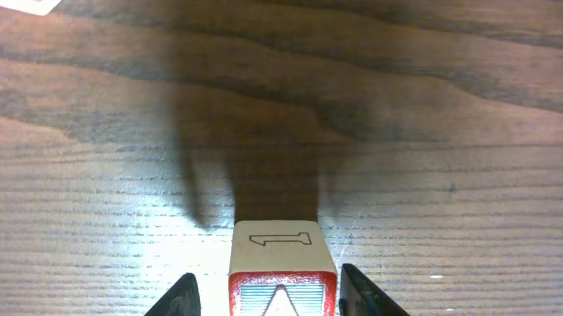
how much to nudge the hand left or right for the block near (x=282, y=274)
0.6 cm to the right.
